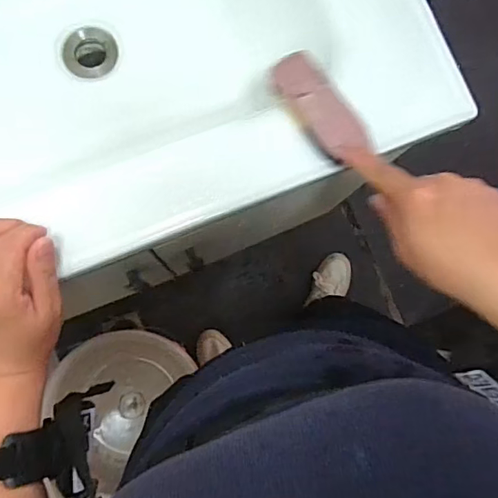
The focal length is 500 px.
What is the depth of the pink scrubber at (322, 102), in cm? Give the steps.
Opposite edges: (284, 57), (359, 153)
True size ≈ 10.1 cm
Size in pixels = √((359 − 284)² + (153 − 57)²) = 122 px
Depth = focal length × true size ÷ size in pixels = 500 × 10.1 ÷ 122 = 41.4 cm
